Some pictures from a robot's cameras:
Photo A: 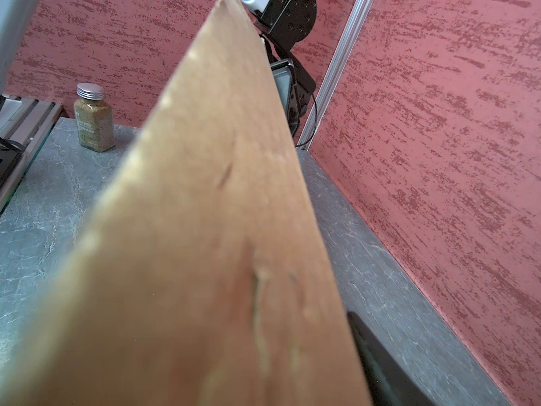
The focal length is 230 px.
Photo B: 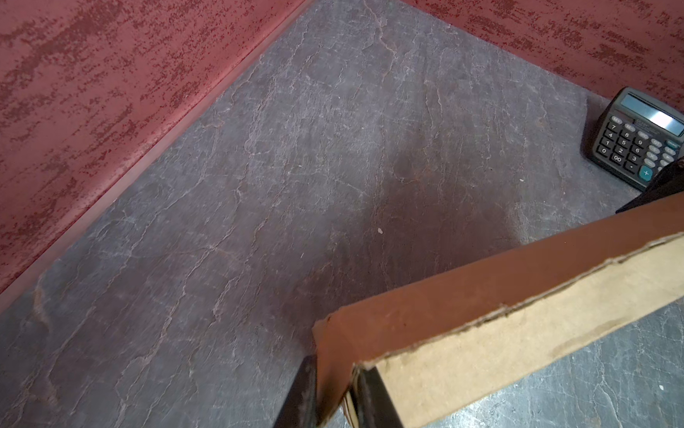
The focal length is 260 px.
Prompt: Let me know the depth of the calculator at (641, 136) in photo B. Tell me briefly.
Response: About 0.424 meters from the camera.

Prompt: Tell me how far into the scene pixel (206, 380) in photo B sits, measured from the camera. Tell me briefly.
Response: 0.235 meters.

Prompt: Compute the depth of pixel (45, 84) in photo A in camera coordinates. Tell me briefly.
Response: Depth: 0.529 meters.

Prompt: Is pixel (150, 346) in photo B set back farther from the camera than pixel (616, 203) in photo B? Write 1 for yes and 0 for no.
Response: 0

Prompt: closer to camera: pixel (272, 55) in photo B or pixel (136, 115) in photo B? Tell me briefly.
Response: Pixel (136, 115) in photo B.

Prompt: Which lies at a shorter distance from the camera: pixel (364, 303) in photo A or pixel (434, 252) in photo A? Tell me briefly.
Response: Pixel (364, 303) in photo A, it seems.

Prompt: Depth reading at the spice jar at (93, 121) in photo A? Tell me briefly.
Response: Approximately 0.441 meters.

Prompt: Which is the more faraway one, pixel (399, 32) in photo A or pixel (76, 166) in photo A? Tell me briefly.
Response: That would be pixel (399, 32) in photo A.

